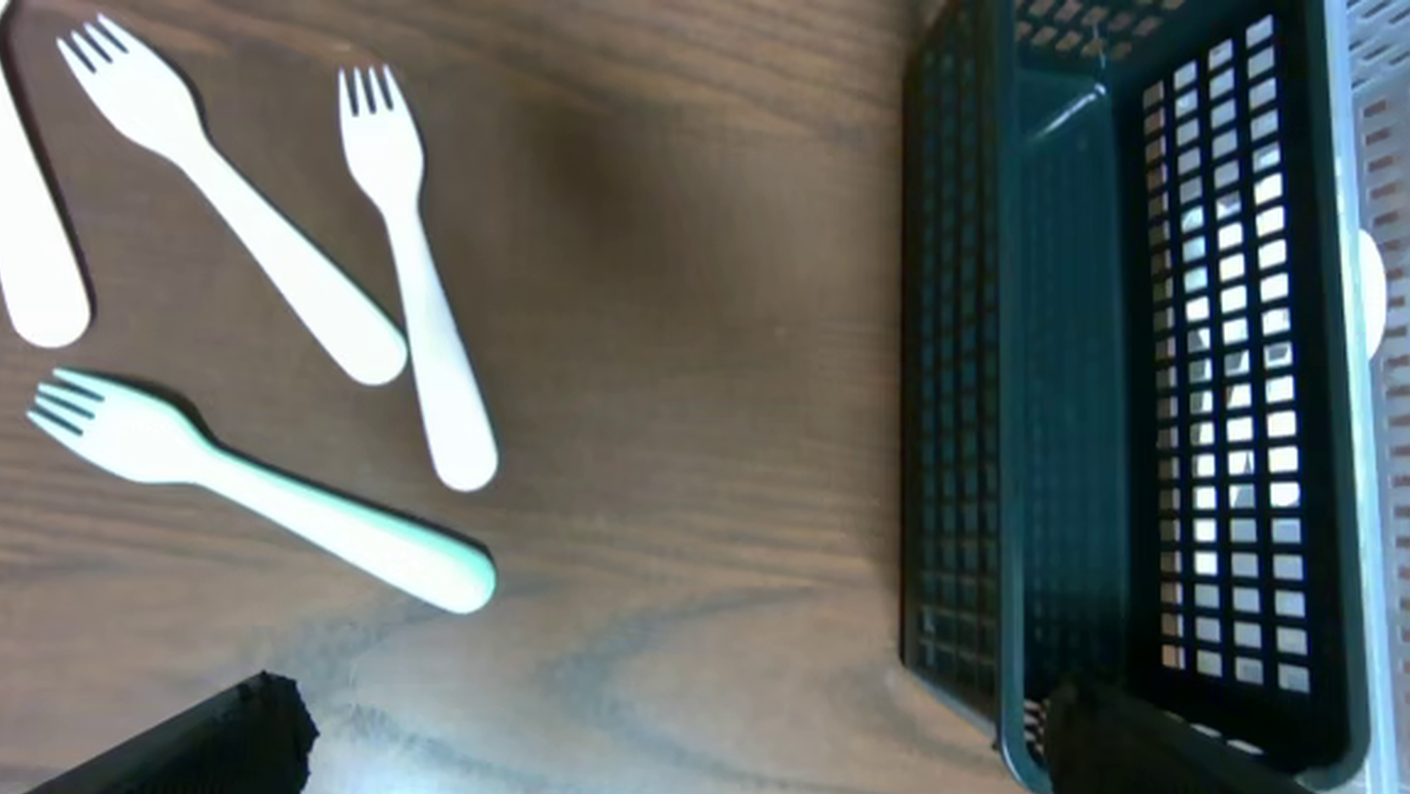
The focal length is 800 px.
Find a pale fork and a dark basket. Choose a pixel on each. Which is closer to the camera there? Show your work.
Pale fork: at (382, 145), depth ≈ 28.3 cm
Dark basket: at (1132, 475), depth ≈ 32.6 cm
Compare the depths: 28.3 < 32.6
Answer: pale fork
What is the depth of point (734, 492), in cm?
29.8
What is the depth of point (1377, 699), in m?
0.242
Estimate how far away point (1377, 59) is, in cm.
35.4
